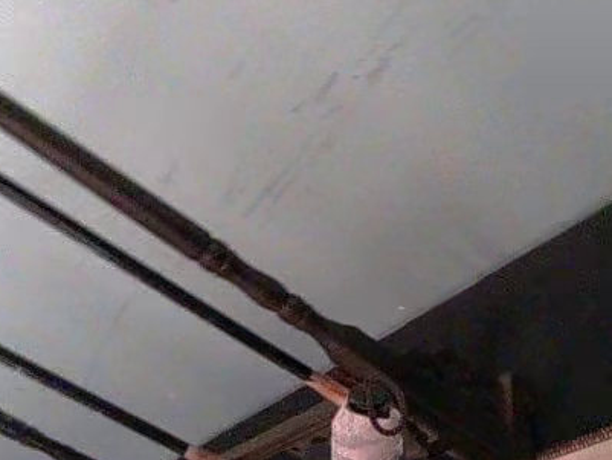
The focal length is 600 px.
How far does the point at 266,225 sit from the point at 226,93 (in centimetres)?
11.0

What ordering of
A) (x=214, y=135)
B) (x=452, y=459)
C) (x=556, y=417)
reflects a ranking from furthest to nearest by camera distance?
(x=214, y=135) > (x=556, y=417) > (x=452, y=459)

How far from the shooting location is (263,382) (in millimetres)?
598

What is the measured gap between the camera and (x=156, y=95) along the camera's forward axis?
39.4 centimetres

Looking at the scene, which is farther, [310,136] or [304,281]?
[304,281]

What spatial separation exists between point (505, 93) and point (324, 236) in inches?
6.55

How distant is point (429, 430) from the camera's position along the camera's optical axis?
26.9 centimetres

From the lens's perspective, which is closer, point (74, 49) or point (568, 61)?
point (568, 61)

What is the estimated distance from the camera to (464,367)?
31.5 cm

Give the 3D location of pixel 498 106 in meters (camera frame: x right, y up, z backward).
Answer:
(0.114, 0.073, -0.355)

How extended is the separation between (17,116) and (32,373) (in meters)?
0.156

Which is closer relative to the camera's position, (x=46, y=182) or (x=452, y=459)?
(x=452, y=459)

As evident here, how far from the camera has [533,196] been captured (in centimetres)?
39.1

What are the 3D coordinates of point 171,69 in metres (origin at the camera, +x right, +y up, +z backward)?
(-0.082, 0.098, -0.379)

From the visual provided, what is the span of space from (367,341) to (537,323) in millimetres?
156

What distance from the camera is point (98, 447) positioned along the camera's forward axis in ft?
2.560

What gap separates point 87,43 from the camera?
0.378 meters

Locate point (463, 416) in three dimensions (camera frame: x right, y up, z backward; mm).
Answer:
(77, -91, -284)

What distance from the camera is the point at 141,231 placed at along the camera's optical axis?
0.483 meters

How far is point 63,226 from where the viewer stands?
0.751 feet

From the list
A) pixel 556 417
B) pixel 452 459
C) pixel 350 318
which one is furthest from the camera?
pixel 350 318

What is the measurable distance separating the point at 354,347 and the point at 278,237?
211 mm

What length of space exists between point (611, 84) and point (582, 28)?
0.039 meters
